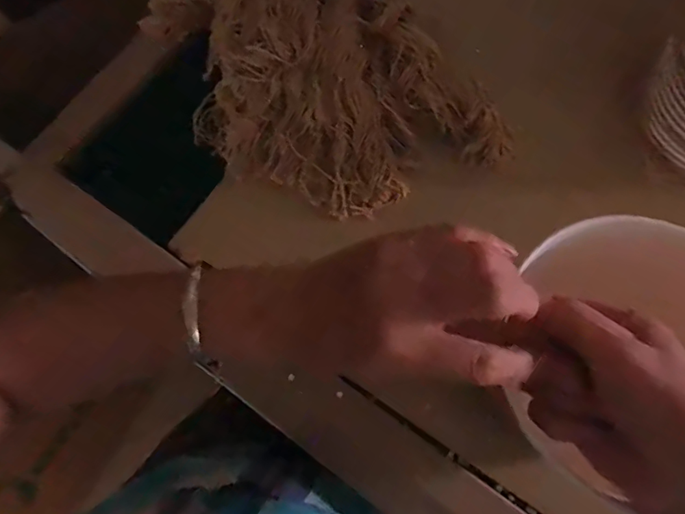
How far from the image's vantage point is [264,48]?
437 mm

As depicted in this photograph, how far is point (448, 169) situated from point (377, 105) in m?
0.089

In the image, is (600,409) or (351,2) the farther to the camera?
(351,2)

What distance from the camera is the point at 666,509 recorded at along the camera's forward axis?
0.225 meters

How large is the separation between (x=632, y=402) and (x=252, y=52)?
391 millimetres

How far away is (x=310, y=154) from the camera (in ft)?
1.468

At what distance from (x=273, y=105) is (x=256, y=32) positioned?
65 mm

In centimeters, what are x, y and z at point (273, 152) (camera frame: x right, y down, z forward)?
(-6.4, -9.6, 45.2)

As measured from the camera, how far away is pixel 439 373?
222mm

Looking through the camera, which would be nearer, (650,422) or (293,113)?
(650,422)

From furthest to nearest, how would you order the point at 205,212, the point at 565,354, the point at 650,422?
the point at 205,212 → the point at 565,354 → the point at 650,422

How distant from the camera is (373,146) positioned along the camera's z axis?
1.457ft

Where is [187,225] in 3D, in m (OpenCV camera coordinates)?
(-0.138, -0.029, 0.450)

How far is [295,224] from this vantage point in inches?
17.71

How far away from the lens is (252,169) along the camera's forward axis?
17.89 inches

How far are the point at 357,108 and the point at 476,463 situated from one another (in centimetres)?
31.2

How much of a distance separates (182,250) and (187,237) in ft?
0.040

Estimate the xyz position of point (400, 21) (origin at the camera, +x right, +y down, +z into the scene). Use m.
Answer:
(0.055, -0.222, 0.451)

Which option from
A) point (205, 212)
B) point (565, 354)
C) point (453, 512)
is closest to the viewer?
point (565, 354)

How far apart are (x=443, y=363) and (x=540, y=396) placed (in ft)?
0.276

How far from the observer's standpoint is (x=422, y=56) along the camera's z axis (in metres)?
0.446

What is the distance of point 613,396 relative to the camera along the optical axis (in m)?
0.240

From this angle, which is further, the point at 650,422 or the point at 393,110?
the point at 393,110
